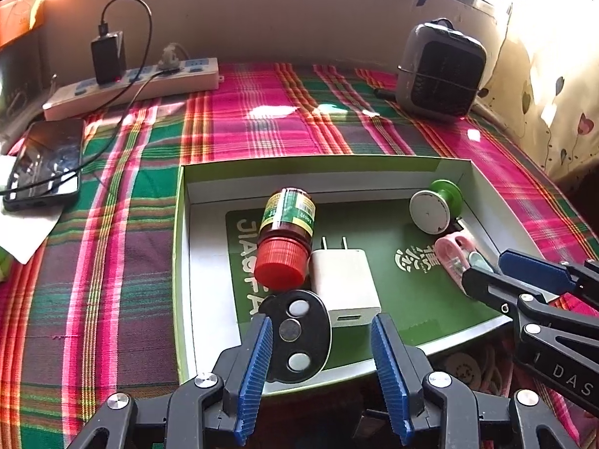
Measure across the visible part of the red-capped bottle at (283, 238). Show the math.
Physical size: about 2.9 cm
Opposite edges: (258, 236), (311, 242)
Size in the image = sqrt((311 - 258)^2 + (242 - 236)^2) = 53 px
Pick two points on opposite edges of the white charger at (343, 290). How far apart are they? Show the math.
Physical size: about 4.4 cm
Opposite edges: (332, 249), (354, 326)
Size in the image = sqrt((354 - 332)^2 + (326 - 249)^2) = 80 px
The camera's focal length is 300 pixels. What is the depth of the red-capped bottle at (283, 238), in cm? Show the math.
Depth = focal length * physical size / size in the image = 300 * 2.9 / 53 = 16.4 cm
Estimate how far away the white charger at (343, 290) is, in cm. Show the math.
Depth = focal length * physical size / size in the image = 300 * 4.4 / 80 = 16.5 cm
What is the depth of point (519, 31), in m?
0.41
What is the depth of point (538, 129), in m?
0.47
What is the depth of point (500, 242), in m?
0.22
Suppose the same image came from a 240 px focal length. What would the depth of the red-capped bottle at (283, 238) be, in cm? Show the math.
Depth = focal length * physical size / size in the image = 240 * 2.9 / 53 = 13.1 cm
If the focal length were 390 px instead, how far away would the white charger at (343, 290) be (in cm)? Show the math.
Depth = focal length * physical size / size in the image = 390 * 4.4 / 80 = 21.5 cm
